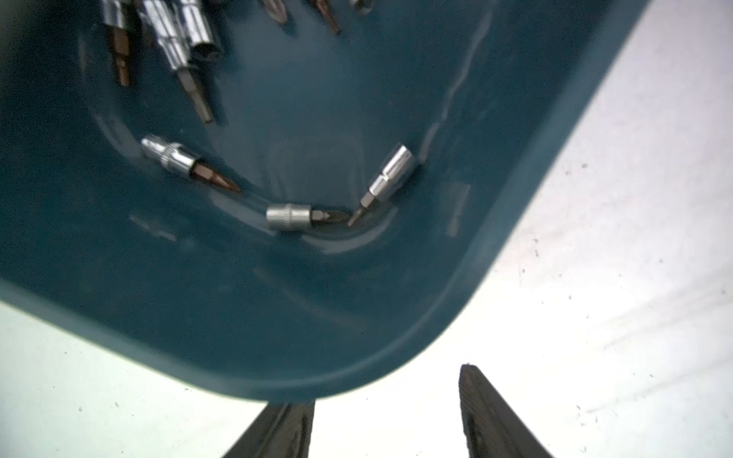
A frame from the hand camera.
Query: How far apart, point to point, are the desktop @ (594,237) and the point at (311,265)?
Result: 117 millimetres.
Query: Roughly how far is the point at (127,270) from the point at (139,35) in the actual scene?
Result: 83 millimetres.
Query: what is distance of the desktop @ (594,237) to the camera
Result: 106 millimetres.
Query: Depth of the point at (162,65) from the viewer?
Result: 97 millimetres.
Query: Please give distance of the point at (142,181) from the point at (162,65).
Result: 42 millimetres.
